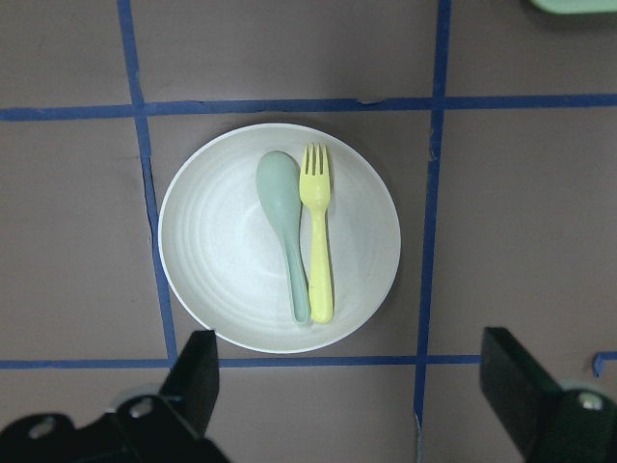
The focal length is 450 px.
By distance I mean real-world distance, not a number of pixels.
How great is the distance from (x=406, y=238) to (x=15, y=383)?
40.8 centimetres

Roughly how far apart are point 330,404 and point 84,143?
1.090 ft

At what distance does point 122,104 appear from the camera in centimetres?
35.8

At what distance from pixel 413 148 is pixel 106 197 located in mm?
261

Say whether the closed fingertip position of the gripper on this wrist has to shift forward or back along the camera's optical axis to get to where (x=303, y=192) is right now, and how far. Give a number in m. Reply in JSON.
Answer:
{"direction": "forward", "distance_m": 0.204}

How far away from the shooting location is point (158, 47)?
1.130ft

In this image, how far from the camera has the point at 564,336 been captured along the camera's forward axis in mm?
428

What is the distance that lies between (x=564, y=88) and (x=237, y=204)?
0.279 metres

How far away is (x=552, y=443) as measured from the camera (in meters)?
0.081

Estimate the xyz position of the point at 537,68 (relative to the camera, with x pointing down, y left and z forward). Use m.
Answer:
(-0.125, -0.171, 0.348)

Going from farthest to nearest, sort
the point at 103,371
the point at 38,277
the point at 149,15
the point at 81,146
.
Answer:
the point at 103,371, the point at 38,277, the point at 81,146, the point at 149,15

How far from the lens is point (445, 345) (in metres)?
0.433

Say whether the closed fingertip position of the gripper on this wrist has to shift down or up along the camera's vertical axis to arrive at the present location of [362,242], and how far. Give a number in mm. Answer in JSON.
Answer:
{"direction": "up", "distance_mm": 27}

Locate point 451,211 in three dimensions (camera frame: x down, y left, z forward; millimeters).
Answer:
(-15, -116, 388)

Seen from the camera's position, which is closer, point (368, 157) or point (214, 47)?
point (214, 47)

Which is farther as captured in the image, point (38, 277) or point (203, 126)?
point (38, 277)

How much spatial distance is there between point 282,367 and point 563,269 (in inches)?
10.89

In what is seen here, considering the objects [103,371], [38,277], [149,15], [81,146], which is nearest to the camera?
[149,15]

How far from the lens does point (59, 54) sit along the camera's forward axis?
1.133 ft

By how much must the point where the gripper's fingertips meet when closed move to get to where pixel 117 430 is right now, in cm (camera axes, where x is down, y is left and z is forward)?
(0.3, 5.3, -6.6)

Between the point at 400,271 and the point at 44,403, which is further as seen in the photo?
the point at 44,403

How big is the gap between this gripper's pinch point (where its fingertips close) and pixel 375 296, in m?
0.242

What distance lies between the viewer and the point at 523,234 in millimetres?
394

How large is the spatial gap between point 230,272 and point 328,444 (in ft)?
0.713

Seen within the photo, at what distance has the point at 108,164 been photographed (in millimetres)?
375

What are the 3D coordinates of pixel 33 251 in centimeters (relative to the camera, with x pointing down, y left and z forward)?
(1.9, 25.1, 39.9)

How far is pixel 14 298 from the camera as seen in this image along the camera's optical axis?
0.415 m
